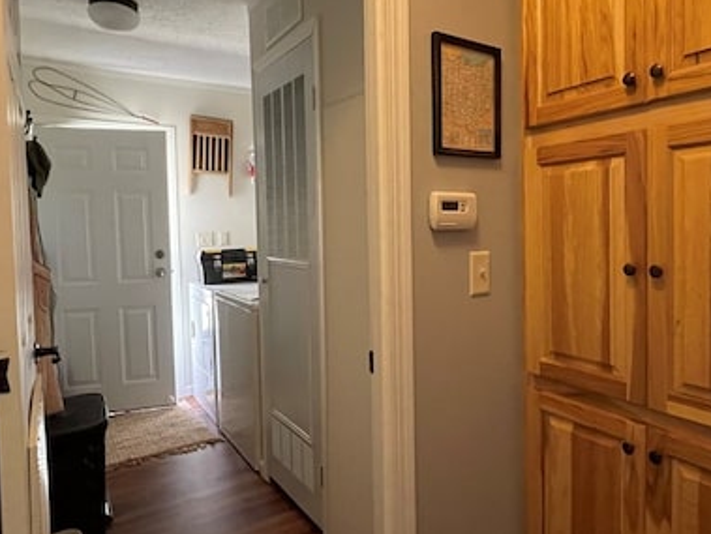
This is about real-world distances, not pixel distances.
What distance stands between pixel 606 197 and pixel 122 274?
11.6ft

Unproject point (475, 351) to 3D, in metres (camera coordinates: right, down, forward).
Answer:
(0.35, 0.24, 1.43)

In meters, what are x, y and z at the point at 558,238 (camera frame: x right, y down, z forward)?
(0.57, -0.08, 1.38)

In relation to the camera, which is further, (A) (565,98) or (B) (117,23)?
(B) (117,23)

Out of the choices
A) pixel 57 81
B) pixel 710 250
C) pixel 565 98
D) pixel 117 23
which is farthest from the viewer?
pixel 57 81

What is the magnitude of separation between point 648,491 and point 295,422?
155cm

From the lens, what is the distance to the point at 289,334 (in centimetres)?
236

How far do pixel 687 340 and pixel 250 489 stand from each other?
2.27 m

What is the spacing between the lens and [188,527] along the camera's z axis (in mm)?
2413

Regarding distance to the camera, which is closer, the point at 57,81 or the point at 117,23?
the point at 117,23

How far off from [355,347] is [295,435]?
807 millimetres

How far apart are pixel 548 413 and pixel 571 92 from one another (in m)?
0.90

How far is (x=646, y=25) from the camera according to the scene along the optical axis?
3.63 ft

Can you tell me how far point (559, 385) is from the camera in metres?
1.43

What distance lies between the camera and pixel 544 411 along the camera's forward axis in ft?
4.84

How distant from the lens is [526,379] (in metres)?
1.52

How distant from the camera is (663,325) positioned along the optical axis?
3.74 feet

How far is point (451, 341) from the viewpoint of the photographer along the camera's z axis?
1385mm

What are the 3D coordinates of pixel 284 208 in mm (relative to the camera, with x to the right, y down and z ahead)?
(-311, -270, 2376)

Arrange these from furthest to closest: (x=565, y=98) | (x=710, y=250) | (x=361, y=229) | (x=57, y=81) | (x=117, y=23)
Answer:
(x=57, y=81) > (x=117, y=23) > (x=361, y=229) > (x=565, y=98) > (x=710, y=250)

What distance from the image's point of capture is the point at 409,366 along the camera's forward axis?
4.29 ft

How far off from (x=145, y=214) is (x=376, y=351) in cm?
312

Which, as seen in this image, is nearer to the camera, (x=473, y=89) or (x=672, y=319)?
(x=672, y=319)
